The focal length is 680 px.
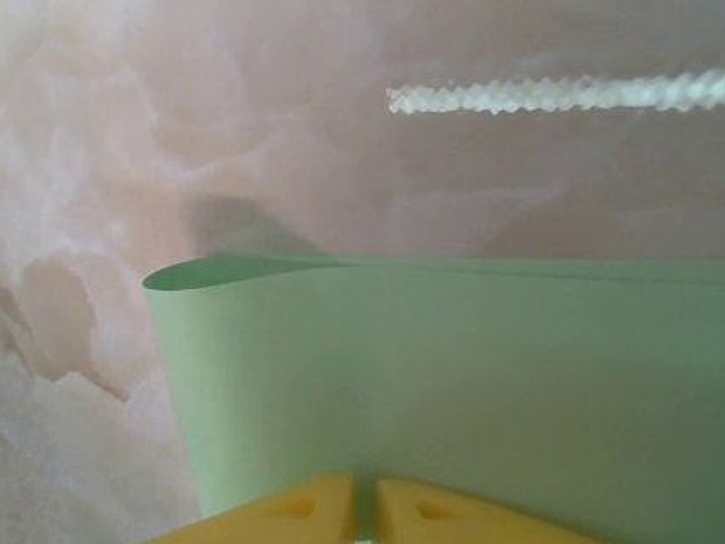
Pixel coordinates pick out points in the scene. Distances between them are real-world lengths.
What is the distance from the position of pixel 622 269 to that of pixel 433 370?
25 millimetres

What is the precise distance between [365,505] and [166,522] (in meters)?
0.060

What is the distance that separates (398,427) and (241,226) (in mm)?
34

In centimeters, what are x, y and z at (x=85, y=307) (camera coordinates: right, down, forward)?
(-5.1, 0.7, 12.6)

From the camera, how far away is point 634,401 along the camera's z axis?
0.212 feet

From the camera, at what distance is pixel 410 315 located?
0.077 m

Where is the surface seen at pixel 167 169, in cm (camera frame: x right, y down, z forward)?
(-2.8, -1.5, 9.9)

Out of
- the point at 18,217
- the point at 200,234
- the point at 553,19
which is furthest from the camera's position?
the point at 18,217

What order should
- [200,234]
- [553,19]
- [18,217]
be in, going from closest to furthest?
[553,19], [200,234], [18,217]

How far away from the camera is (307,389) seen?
0.089m

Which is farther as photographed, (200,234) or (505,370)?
(200,234)

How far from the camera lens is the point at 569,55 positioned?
60 millimetres

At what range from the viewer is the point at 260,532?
0.073 meters

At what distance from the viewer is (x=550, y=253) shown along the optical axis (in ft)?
0.220

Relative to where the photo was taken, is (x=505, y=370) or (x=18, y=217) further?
(x=18, y=217)

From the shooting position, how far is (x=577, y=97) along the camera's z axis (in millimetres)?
60

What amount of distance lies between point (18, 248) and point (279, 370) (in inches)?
2.95

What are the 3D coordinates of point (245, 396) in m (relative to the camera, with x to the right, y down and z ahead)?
(-0.017, 0.018, 0.097)

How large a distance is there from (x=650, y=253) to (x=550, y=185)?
11mm

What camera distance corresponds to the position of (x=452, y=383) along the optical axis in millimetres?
76

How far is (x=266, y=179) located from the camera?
0.087 metres

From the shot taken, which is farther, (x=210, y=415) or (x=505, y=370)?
(x=210, y=415)

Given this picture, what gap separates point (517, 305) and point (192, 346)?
0.174 ft
